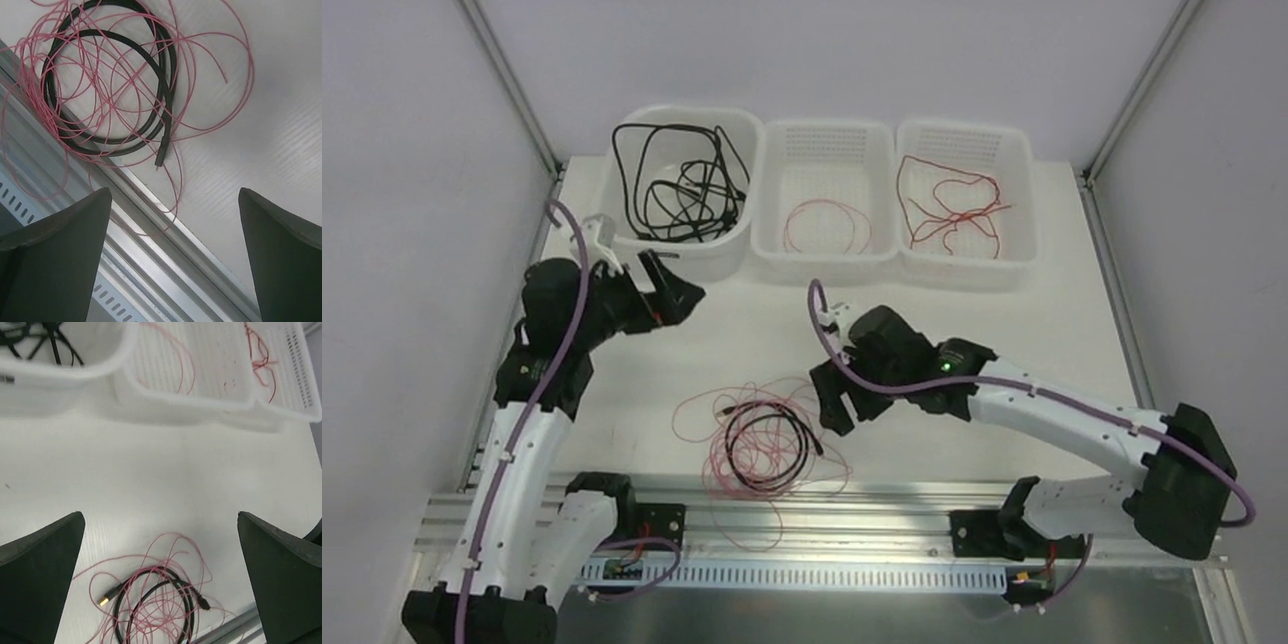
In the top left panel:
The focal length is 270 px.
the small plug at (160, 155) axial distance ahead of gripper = 8.7 cm
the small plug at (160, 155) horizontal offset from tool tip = left 1.3 cm
